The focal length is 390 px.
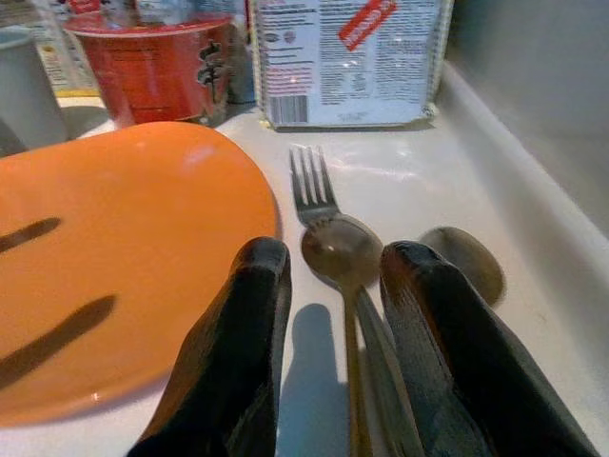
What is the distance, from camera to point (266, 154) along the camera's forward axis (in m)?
0.282

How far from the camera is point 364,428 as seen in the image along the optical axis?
0.387 ft

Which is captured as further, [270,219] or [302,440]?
[270,219]

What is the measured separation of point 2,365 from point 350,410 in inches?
4.77

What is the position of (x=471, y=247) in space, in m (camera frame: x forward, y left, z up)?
(0.188, -0.081, -0.011)

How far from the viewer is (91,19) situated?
12.12 inches

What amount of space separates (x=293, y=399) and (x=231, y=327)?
0.236 ft

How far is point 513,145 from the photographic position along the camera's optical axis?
215mm

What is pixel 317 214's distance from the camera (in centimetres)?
21.5

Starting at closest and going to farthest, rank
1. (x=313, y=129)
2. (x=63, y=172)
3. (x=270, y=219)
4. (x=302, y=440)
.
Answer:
(x=302, y=440)
(x=270, y=219)
(x=63, y=172)
(x=313, y=129)

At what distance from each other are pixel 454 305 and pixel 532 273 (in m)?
0.123

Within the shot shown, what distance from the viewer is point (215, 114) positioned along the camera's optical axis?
1.058 feet

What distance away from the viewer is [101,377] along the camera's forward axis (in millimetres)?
123

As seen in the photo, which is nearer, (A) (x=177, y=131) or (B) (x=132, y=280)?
(B) (x=132, y=280)

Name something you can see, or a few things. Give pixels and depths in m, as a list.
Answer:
- fork (309,184): 0.239 m

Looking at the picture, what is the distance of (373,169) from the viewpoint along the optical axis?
26.2 centimetres

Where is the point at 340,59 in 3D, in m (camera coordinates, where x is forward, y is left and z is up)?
(0.280, -0.025, 0.120)

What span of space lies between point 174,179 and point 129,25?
0.147 m
